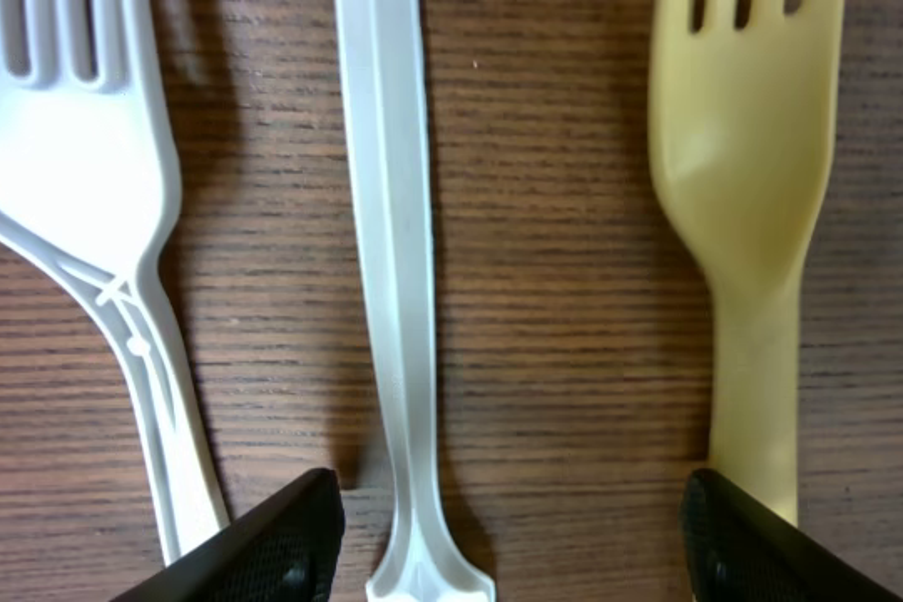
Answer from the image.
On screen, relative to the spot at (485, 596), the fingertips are higher.
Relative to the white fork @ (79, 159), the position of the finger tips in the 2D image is lower.
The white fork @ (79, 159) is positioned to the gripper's left.
